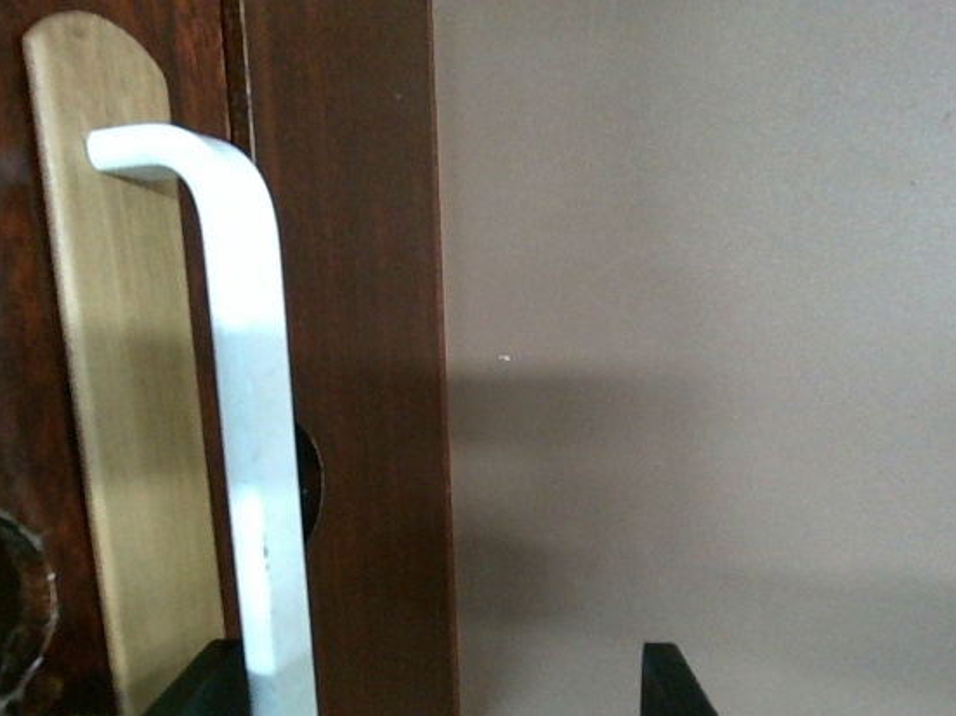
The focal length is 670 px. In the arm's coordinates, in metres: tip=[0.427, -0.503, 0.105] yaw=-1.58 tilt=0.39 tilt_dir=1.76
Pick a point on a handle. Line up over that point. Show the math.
Handle: pixel (228, 189)
Spot straight below the gripper: (567, 533)
Gap right in the picture: about -0.019 m
Gap up in the picture: about 0.111 m
Picture right, in the arm's axes = (cos(yaw), sin(yaw)) = (cos(-1.58), sin(-1.58)) = (-0.009, -1.000)
Picture up, in the arm's axes = (-sin(yaw), cos(yaw)) = (1.000, -0.009)
Move = gap right * picture right + gap up * picture up = -0.019 * (-0.009, -1.000) + 0.111 * (1.000, -0.009) = (0.111, 0.018) m
New position = tip + move = (0.427, -0.503) + (0.111, 0.018) = (0.538, -0.485) m
Distance to move = sqrt(0.111^2 + 0.018^2) = 0.112 m
Lined up before the move (within 0.02 m)? 0.112 >= 0.02, so no
